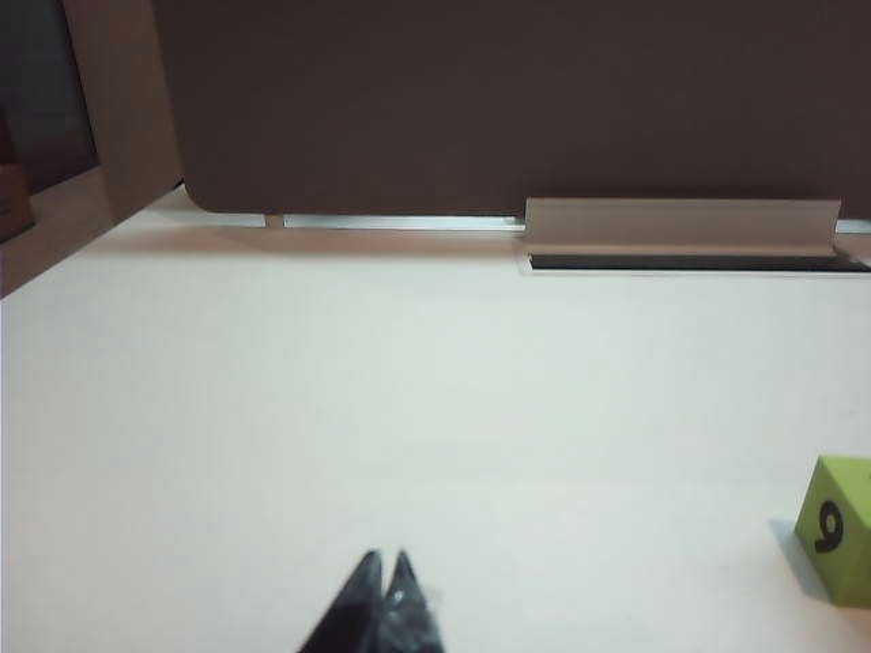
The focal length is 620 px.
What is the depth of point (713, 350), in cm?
51.3
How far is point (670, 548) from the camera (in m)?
0.318
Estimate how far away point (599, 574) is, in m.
0.303
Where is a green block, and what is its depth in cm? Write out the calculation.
Location: (840, 525)
Endpoints: (832, 456), (832, 601)
Span in pixels = 601 - 456 = 145 px
Physical span ≈ 6.7 cm
Distance = focal length * physical span / span in pixels = 620 * 6.7 / 145 = 28.6 cm
